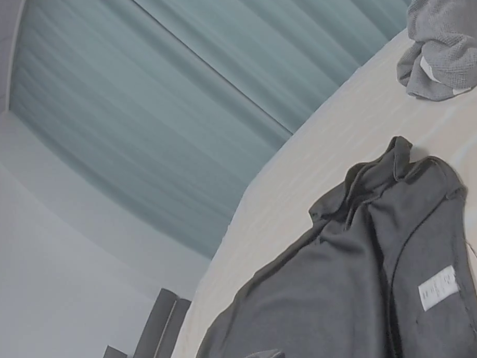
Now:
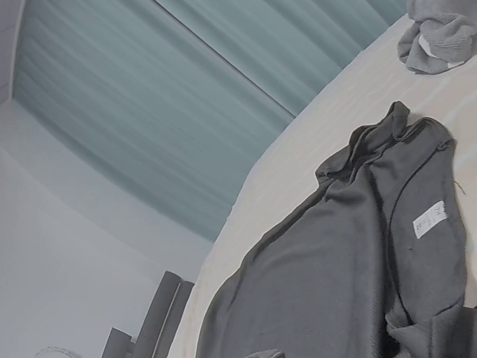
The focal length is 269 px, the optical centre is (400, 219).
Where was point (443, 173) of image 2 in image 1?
[453, 229]
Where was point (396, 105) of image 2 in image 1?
[396, 140]
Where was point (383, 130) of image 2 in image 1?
[383, 169]
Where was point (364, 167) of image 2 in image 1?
[362, 208]
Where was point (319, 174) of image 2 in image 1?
[313, 213]
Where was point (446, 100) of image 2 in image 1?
[453, 135]
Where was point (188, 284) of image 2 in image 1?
[184, 303]
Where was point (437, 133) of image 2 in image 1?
[444, 177]
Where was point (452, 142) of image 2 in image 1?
[462, 191]
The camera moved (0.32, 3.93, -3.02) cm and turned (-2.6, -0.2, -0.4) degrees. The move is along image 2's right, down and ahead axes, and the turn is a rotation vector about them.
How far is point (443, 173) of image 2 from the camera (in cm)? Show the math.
In image 1: (453, 229)
Lens distortion: small
Corrected for the turn = (453, 229) rotated by (2.6, 0.2, 0.4) degrees = (454, 217)
Parallax in y = 217 − 173 = 44 px
Pixels from centre = 217 − 219 = -2 px
Depth = (focal length × move down − pixels from centre × move ahead) / parallax = (269 × 3.93 − (-2) × (-3.02)) / 44 = (1057.17 − 6.04) / 44 = 1051.13 / 44 = 23.9 cm
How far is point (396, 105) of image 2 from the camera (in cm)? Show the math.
In image 1: (396, 140)
Lens distortion: too large to triangulate
Depth by eye ≈ 30.2 cm
